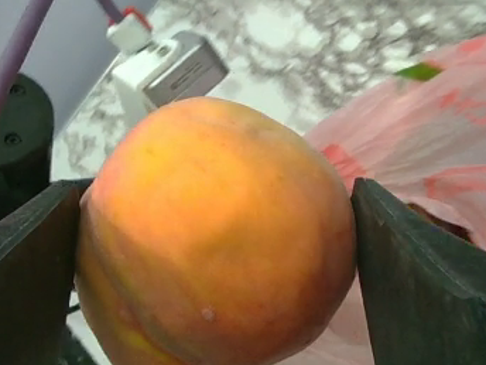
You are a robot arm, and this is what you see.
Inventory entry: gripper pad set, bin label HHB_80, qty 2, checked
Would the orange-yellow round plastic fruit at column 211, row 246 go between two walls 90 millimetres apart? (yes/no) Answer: Yes
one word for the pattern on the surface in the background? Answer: speckled
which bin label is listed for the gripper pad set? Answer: HHB_80
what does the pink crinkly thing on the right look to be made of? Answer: thin plastic film
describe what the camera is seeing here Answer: A round orange-yellow fruit-like object sits between two dark gripper fingers, with a pinkish plastic bag on the right and a white device with a red part behind it on a speckled surface.
